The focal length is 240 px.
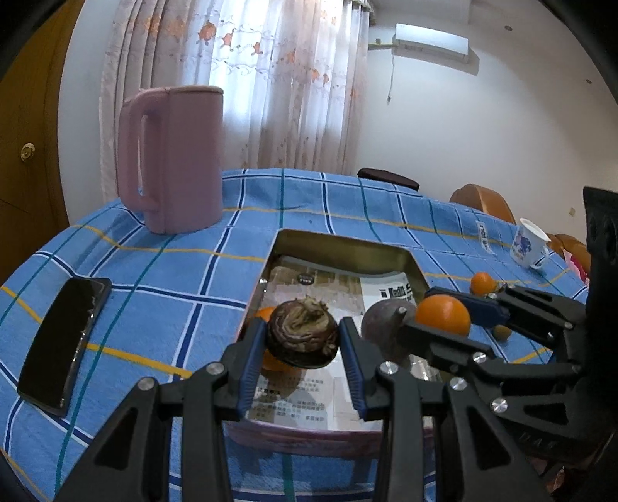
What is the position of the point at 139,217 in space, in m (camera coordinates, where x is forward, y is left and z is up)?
(0.319, 0.271, 0.077)

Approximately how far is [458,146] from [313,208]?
8.091ft

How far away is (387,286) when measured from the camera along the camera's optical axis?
0.254 metres

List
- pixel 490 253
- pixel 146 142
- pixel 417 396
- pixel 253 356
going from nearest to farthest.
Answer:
pixel 417 396 → pixel 253 356 → pixel 146 142 → pixel 490 253

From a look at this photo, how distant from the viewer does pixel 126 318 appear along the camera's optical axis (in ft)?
0.544

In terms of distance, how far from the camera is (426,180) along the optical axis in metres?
2.208

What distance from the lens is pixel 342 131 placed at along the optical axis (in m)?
1.963

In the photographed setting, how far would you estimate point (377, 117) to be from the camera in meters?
2.142

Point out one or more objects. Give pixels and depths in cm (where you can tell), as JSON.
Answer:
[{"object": "purple fruit", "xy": [380, 324], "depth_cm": 15.5}, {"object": "brown fruit", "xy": [301, 334], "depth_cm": 10.7}, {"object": "orange", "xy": [270, 361]}, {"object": "tin", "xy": [340, 247], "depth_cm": 25.7}]

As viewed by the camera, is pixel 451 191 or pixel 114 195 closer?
pixel 114 195

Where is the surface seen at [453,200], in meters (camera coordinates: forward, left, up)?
(1.795, -1.395, 0.582)

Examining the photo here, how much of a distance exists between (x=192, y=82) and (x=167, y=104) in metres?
0.789

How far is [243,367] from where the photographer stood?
0.080 metres

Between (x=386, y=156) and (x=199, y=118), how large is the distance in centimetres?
252.7

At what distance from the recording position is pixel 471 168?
74.46 inches

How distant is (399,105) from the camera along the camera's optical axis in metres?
1.969

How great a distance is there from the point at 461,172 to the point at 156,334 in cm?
276.8

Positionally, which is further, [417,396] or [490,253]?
[490,253]
